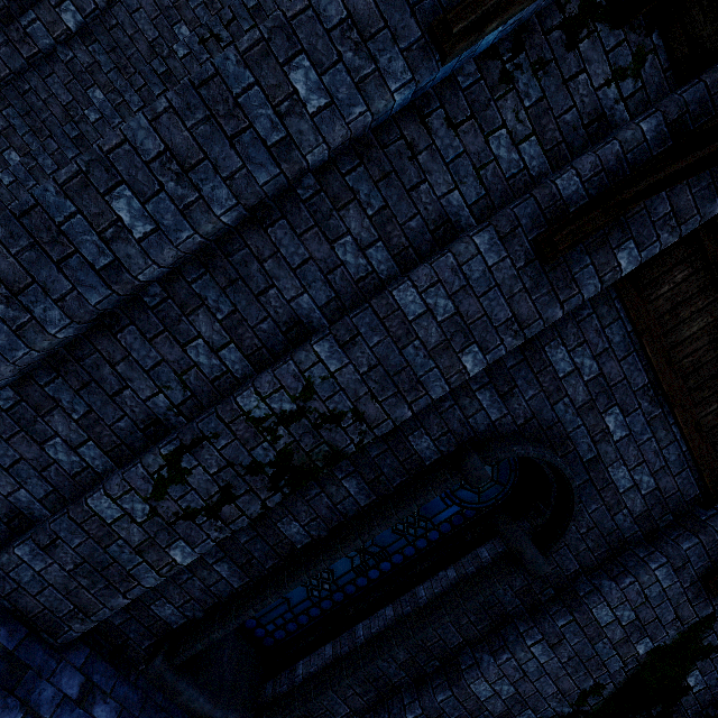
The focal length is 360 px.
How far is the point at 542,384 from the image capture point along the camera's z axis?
3.39 m

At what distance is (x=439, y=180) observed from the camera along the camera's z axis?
291cm

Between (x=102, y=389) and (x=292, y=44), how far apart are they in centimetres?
296

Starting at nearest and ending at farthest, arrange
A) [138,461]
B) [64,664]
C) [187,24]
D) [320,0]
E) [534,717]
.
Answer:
[320,0]
[138,461]
[64,664]
[534,717]
[187,24]

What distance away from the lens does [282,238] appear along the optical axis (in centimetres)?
289

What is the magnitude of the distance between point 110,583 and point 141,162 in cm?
340

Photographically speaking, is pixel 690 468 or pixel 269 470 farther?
pixel 690 468

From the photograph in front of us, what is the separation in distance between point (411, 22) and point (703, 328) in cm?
367

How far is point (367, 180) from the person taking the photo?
9.37 ft

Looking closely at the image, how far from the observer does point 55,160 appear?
5.18 m

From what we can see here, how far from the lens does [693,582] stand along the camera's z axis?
374 cm

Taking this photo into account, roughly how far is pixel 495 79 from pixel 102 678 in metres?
6.21

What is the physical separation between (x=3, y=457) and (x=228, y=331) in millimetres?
2200

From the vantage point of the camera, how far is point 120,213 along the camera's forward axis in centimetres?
248

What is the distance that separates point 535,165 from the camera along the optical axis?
2.96 m

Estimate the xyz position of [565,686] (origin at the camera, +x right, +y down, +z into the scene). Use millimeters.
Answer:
(2238, 3535, 3881)

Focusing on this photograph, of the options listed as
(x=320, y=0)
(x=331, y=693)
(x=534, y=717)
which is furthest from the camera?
(x=534, y=717)

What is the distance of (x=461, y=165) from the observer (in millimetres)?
2902

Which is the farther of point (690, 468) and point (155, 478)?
point (690, 468)

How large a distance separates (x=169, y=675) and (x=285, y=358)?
3192 mm

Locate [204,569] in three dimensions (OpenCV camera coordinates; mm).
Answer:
(-1490, 2032, 3469)

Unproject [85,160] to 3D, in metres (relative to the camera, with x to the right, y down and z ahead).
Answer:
(-1.82, -1.32, 2.39)

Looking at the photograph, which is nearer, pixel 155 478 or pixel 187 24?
pixel 155 478
